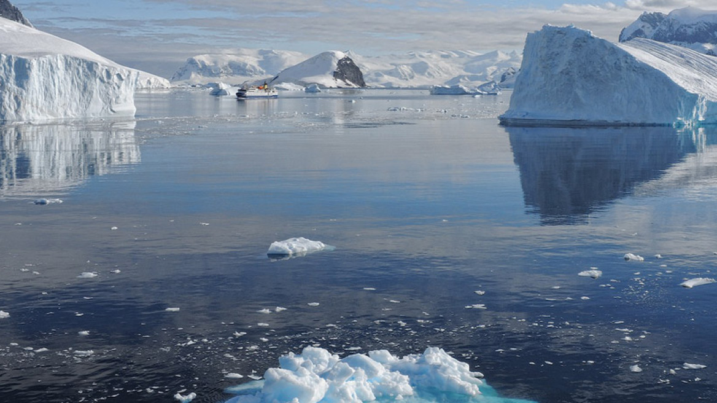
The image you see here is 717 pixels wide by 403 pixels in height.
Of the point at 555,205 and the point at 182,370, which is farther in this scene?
the point at 555,205

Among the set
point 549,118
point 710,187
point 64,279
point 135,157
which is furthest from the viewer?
point 549,118

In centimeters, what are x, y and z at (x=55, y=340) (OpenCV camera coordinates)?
(-319, 146, 802)

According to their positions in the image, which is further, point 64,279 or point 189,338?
point 64,279

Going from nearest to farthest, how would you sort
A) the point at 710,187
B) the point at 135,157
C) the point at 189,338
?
the point at 189,338 < the point at 710,187 < the point at 135,157

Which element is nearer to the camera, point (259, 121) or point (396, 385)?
point (396, 385)

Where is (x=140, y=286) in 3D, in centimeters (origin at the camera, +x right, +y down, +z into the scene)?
(-288, 112, 1008)

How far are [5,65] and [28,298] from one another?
1640 inches

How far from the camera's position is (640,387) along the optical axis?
22.6ft

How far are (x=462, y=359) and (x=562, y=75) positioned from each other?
131 feet

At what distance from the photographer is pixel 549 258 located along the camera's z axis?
11.8 meters

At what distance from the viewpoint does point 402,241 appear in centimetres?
1292

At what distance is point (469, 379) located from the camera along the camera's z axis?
22.8ft

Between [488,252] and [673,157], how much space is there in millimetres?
18609

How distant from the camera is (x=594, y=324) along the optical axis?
8648 millimetres

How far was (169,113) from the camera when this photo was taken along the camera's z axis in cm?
6725

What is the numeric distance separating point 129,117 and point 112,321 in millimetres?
50302

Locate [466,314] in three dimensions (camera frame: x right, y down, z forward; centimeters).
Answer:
(127, 132, 897)

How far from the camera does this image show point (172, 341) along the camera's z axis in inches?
316

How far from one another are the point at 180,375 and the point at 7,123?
142 feet

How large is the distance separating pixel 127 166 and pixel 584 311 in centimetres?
1796

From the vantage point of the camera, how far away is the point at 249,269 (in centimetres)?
1098

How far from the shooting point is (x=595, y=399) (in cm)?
668
